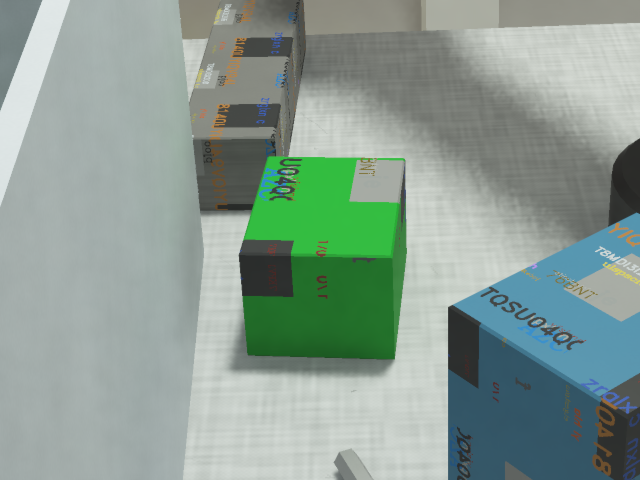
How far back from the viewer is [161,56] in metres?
0.524

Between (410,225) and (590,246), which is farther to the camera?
(410,225)

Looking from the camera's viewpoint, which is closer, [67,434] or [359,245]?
[67,434]

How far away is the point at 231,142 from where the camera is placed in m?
0.671

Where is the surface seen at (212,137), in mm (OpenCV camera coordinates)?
(-50, -47, 671)

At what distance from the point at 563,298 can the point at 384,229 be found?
18.5 cm

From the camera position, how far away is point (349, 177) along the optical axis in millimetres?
611

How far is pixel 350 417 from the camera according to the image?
553mm

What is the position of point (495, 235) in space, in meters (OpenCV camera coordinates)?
(0.080, -0.002, 0.660)

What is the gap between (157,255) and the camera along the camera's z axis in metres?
0.483

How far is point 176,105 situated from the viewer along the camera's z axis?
0.568m

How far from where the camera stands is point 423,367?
0.578m

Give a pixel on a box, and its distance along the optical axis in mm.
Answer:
[245,98], 704 mm

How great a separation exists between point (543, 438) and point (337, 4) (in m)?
2.263

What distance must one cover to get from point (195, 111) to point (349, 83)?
13.6cm

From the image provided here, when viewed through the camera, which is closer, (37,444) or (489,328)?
(37,444)

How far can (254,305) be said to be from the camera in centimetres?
57.6

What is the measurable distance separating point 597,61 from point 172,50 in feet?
1.081
